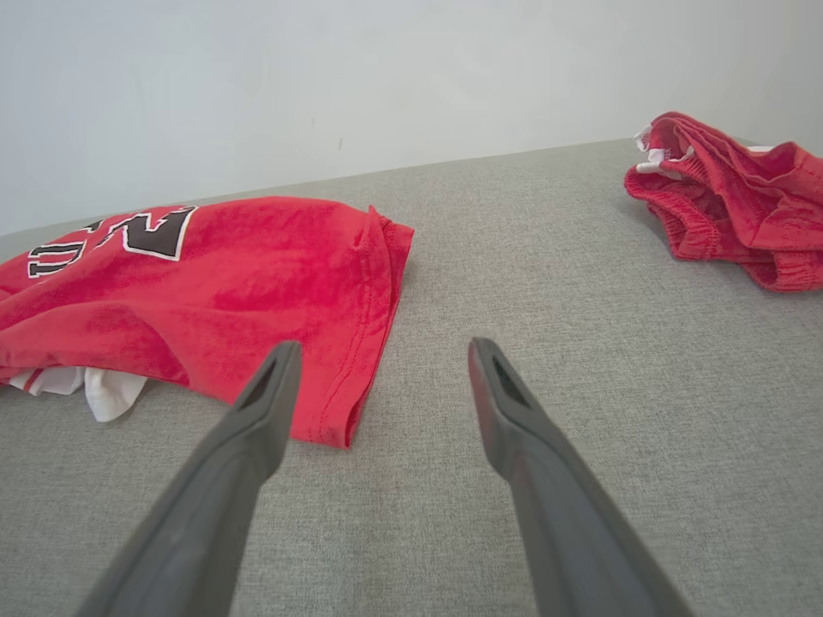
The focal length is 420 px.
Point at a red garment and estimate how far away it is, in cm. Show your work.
Pixel: (773, 211)
Edges: (768, 288), (813, 156)
Span in the image = √((813 - 768)² + (288 - 156)²) = 139 px
True span ≈ 6.6 cm
Distance = focal length · true span / span in the image = 420 · 6.6 / 139 = 19.9 cm
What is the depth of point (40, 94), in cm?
58.9
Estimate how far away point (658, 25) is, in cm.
50.4
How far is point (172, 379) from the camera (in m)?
0.222
